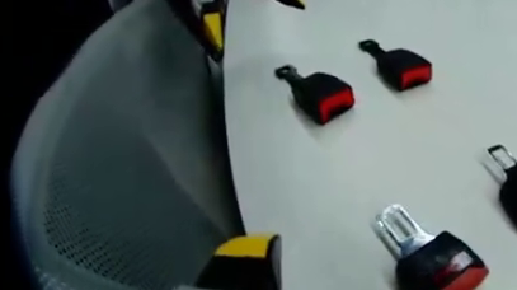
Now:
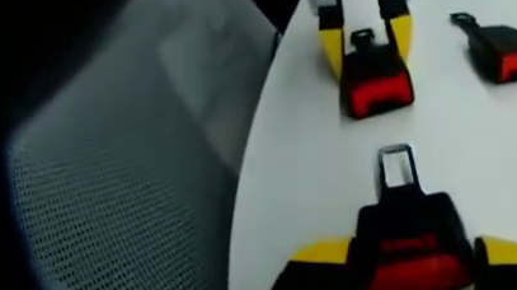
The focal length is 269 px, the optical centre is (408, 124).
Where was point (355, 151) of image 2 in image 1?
[316, 146]
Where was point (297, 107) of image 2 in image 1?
[261, 124]
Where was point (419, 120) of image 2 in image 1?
[353, 121]
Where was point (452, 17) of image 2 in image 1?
[361, 44]
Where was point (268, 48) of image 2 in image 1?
[214, 80]
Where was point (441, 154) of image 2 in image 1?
[372, 139]
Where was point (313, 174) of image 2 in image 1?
[292, 165]
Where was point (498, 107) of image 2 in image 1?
[402, 106]
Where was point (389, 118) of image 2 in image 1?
[332, 123]
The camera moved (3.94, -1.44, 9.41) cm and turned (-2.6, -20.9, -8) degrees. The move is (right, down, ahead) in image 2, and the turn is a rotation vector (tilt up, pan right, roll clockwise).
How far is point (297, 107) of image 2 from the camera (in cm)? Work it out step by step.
Match in image 1: (261, 124)
Lens distortion: too large to triangulate
Estimated depth ≈ 21.7 cm
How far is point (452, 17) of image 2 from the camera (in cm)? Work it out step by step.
Match in image 1: (361, 44)
Lens distortion: too large to triangulate
Estimated depth ≈ 30.8 cm
